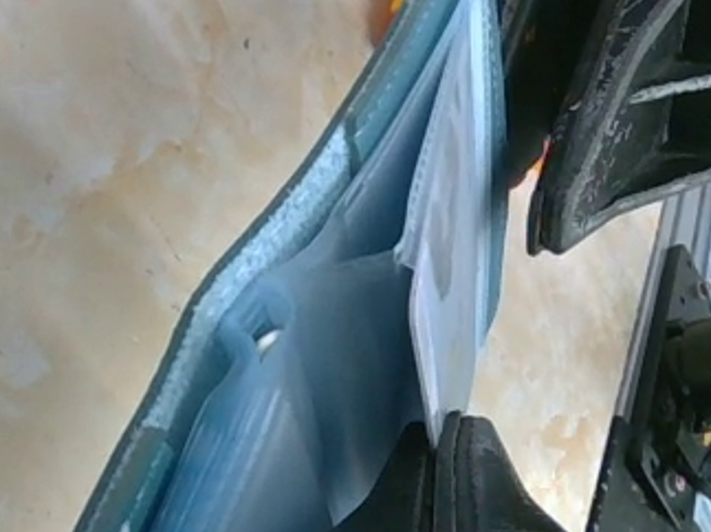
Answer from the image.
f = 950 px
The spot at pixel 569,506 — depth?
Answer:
42.0 cm or so.
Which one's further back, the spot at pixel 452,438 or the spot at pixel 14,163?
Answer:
My answer is the spot at pixel 14,163.
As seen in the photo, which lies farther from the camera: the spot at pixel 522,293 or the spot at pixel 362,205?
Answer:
That's the spot at pixel 522,293.
